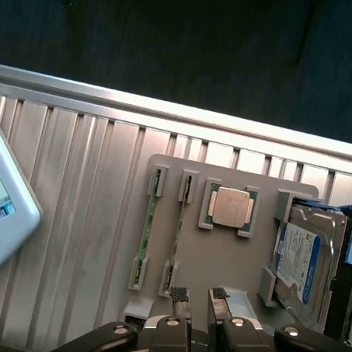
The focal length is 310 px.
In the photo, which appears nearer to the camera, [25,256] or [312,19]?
[25,256]

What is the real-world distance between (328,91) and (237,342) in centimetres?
135.1

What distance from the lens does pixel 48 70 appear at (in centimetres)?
126.9

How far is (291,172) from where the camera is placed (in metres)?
0.37

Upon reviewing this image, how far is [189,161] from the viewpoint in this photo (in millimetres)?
372

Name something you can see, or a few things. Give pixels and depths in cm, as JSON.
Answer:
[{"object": "grey holder", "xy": [204, 256], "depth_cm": 36.7}]

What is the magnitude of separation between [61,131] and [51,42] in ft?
3.55

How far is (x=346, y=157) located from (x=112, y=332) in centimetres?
36.5

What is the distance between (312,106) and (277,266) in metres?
1.07

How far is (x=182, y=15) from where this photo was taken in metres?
1.26

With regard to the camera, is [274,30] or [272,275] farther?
[274,30]

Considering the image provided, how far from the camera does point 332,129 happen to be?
1.23m

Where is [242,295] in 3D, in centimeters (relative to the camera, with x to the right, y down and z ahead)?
(7.8, 14.1, 35.6)

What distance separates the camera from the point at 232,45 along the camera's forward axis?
125.1cm

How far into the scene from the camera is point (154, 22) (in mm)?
1266

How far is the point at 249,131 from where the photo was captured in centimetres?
37.7

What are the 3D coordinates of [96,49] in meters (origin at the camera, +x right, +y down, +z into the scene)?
(-0.325, -0.518, 1.267)

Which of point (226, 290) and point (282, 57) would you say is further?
point (282, 57)
